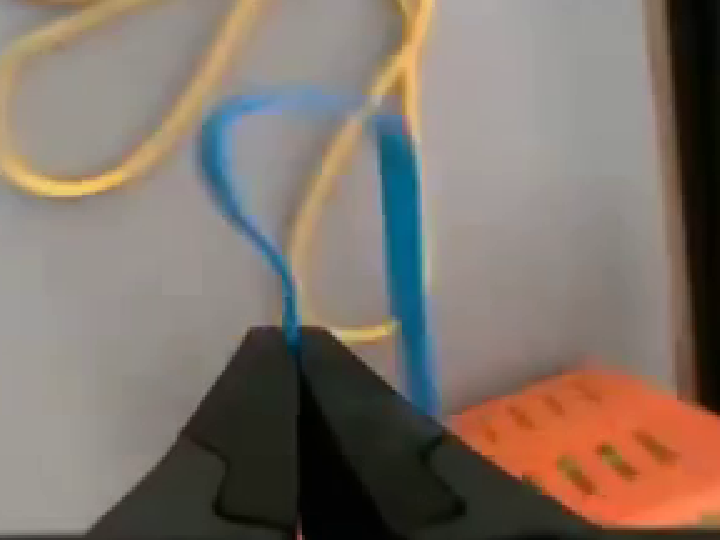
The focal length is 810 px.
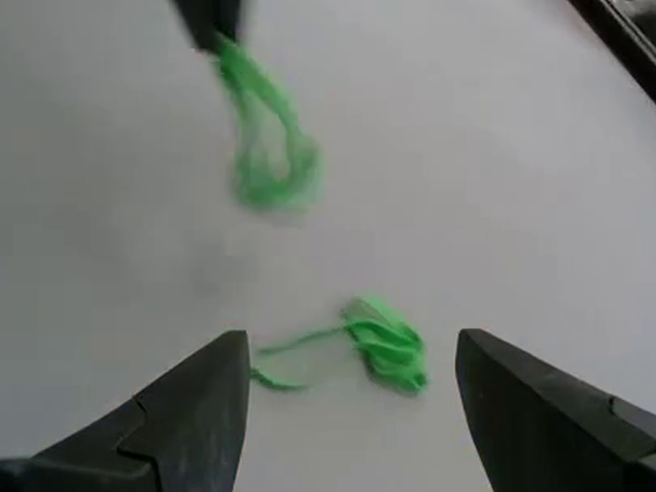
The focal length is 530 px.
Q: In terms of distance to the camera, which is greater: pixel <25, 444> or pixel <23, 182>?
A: pixel <23, 182>
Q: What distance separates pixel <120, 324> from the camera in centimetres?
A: 20.7
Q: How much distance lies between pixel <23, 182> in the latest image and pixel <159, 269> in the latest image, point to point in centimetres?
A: 7.1
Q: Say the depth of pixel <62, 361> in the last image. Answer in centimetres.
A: 19.2
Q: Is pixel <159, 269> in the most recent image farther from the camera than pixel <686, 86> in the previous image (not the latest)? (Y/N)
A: Y
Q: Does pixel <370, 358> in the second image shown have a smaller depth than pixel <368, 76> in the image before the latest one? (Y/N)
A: N
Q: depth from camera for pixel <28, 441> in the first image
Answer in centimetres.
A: 16.1
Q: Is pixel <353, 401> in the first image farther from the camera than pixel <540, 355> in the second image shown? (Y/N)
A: N
